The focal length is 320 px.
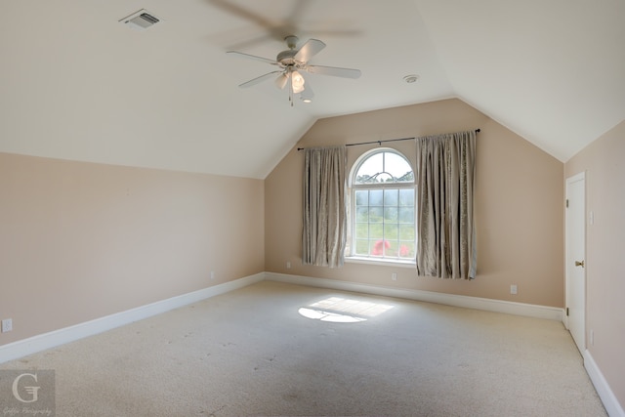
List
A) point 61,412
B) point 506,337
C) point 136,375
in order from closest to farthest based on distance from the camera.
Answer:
1. point 61,412
2. point 136,375
3. point 506,337

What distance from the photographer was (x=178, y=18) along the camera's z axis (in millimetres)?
2561

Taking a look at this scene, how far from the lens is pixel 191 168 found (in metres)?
4.88

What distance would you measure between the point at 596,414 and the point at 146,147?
4.94m

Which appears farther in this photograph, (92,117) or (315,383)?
(92,117)

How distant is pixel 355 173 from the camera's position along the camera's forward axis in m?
5.63

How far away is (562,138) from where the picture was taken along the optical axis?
3.24 meters

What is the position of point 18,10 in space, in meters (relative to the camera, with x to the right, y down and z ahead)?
(-2.00, -1.34, 2.19)

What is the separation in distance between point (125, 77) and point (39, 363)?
2.78 metres

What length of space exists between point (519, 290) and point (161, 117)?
16.5 feet

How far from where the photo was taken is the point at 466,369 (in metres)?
2.90

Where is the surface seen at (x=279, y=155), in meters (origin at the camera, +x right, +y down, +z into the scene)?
(-0.62, -0.99, 6.09)

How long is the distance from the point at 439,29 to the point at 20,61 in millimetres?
3280

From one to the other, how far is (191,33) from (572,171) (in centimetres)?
413

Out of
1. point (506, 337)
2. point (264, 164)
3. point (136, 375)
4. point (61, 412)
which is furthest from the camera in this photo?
point (264, 164)

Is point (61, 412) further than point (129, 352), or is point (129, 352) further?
point (129, 352)

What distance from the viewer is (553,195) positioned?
13.5ft

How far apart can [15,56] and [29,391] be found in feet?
8.48

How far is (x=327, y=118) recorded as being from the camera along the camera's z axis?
5.70 m

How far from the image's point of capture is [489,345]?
339cm

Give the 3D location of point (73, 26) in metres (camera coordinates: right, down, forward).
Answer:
(-1.82, -1.39, 2.47)

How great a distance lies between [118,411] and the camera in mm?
2309

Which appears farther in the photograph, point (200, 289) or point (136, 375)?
point (200, 289)
